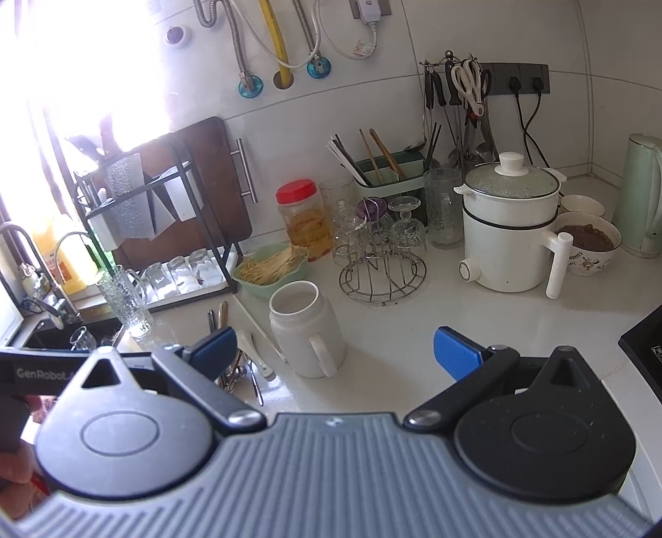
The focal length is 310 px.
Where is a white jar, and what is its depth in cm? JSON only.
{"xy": [304, 322], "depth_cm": 37.7}
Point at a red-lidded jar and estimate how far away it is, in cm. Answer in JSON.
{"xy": [300, 200], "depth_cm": 65.8}
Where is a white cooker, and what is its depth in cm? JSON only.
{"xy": [509, 198], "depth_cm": 38.3}
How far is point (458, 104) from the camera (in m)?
0.561
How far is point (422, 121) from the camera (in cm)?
68.2
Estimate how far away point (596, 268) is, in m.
0.401
